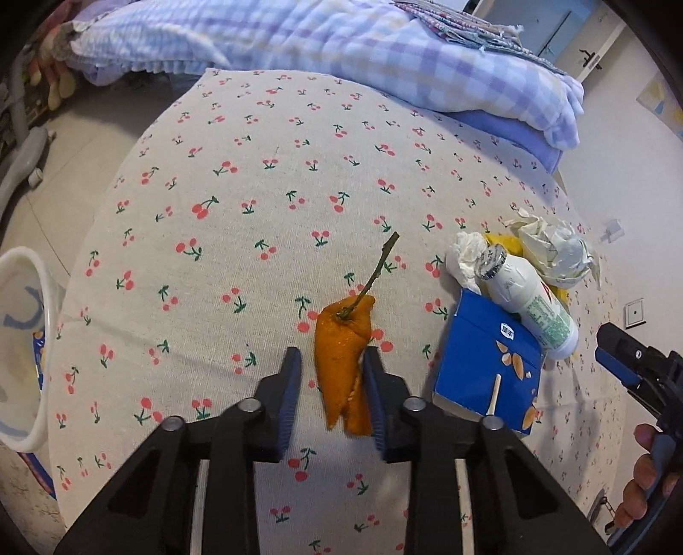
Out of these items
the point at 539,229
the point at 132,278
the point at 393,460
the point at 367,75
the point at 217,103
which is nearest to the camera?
the point at 393,460

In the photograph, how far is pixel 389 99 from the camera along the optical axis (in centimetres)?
23.3

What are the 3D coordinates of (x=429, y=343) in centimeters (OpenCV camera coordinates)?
(5.5, 3.2, 14.4)

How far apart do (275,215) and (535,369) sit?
0.651 feet

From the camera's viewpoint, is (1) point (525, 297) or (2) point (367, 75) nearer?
(1) point (525, 297)

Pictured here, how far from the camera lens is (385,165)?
188mm

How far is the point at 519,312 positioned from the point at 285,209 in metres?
0.163

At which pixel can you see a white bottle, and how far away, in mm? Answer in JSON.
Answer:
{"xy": [529, 308], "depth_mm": 133}

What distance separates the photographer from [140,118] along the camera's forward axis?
535 millimetres

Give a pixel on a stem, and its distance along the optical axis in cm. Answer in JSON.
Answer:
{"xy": [372, 279], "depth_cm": 14.9}

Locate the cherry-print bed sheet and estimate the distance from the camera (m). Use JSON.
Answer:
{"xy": [255, 179], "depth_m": 0.157}

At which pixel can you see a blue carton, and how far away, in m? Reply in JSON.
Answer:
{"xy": [490, 366], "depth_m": 0.126}

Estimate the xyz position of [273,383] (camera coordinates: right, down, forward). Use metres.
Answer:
(-0.021, 0.032, 0.083)

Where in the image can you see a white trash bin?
(21, 341)

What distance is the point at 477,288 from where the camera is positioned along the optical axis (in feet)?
0.482

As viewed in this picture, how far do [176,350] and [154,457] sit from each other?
0.075 m

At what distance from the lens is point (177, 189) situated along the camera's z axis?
0.477 feet

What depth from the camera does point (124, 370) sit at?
10.1 centimetres

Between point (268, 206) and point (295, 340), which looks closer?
point (295, 340)

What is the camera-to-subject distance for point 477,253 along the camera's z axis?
0.510ft

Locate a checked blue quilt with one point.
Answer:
(341,38)

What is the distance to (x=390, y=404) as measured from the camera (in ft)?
0.240

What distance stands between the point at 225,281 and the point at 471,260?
0.148m
